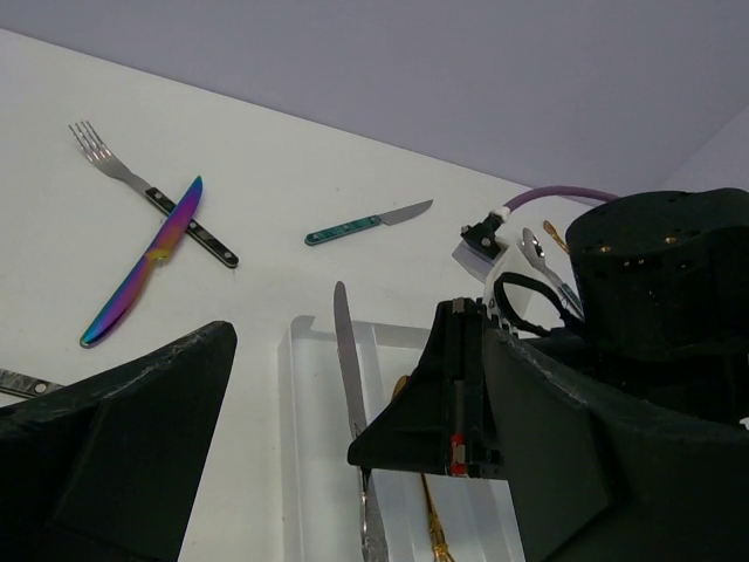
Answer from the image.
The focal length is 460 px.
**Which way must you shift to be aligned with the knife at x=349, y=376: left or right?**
left

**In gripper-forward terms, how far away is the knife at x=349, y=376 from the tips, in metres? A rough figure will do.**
About 0.11 metres, forward only.

